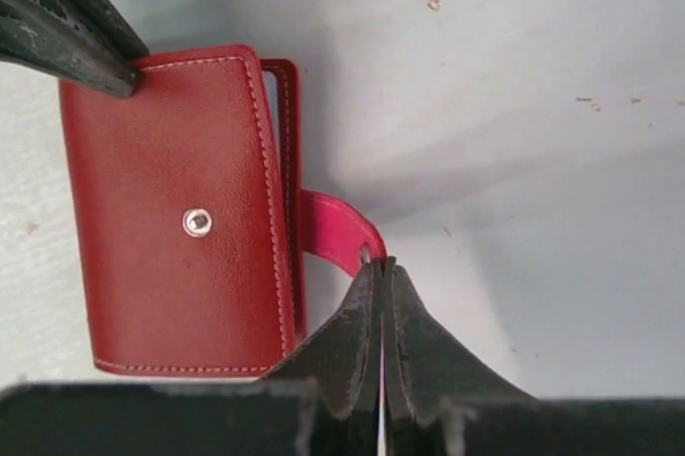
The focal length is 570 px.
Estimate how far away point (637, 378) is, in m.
0.200
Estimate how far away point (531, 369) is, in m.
0.202
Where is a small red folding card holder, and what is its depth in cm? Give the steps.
Position in the image: (202, 220)
Endpoints: (79, 230), (336, 198)
Size in pixels = √((336 − 79)² + (230 − 198)²) = 259 px
Real size ≈ 8.1 cm
Depth = focal length × real size / size in pixels = 570 × 8.1 / 259 = 17.8 cm
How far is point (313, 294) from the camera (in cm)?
20.2
